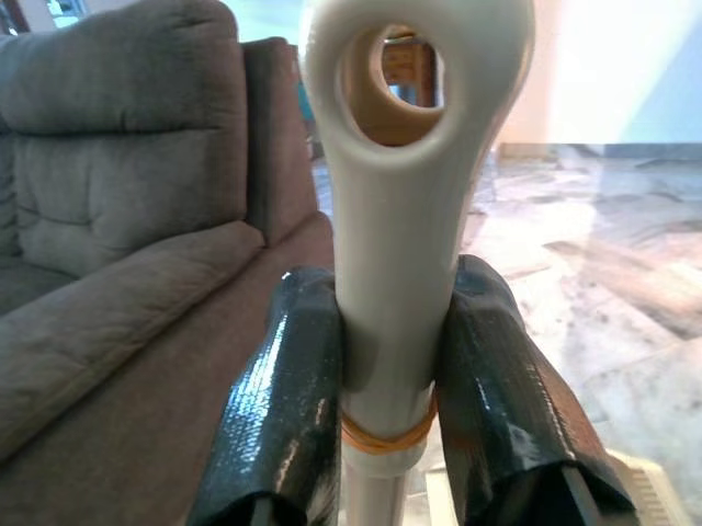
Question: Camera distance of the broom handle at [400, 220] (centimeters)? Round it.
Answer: 6 centimeters

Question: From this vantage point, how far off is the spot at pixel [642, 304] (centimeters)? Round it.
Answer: 130 centimeters

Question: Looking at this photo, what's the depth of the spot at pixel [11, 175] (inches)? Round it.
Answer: 44 inches

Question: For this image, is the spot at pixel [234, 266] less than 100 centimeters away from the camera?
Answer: Yes

